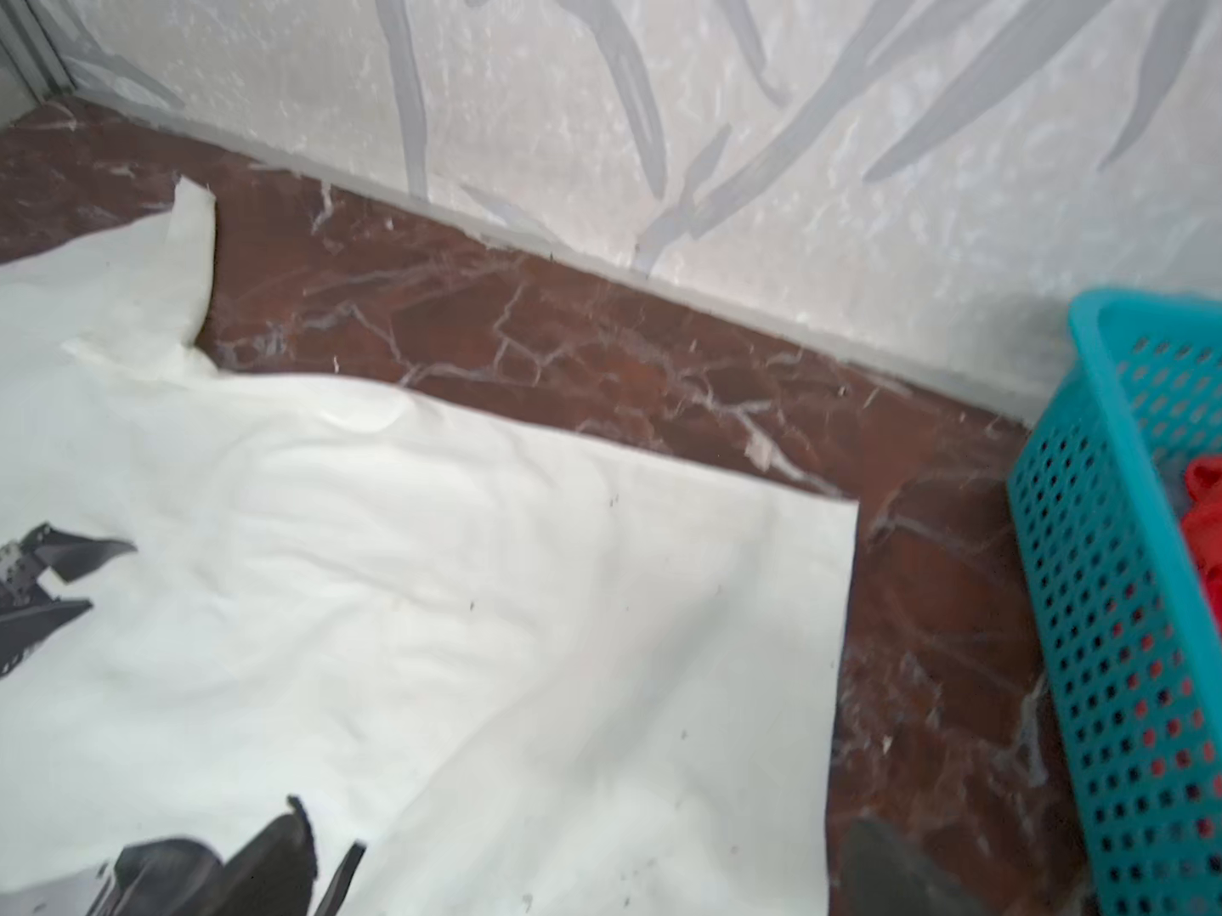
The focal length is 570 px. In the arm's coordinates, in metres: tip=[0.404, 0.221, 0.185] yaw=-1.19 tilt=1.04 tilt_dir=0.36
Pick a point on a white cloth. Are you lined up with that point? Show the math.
White cloth: at (465, 624)
Going straight down, the gripper lands at: (554, 884)
Gap right in the picture ≈ -0.047 m
Gap up in the picture ≈ 0.106 m
Picture right, in the arm's axes = (cos(yaw), sin(yaw)) = (cos(-1.19), sin(-1.19)) = (0.372, -0.928)
Picture up, in the arm's axes = (-sin(yaw), cos(yaw)) = (0.928, 0.372)
Move = gap right × picture right + gap up × picture up = -0.047 × (0.372, -0.928) + 0.106 × (0.928, 0.372) = (0.081, 0.083) m
Goal = tip + move = (0.404, 0.221) + (0.081, 0.083) = (0.485, 0.304) m
Length of the move = √(0.081² + 0.083²) = 0.116 m
Lined up (within 0.02 m)? 0.116 ≥ 0.02, so no
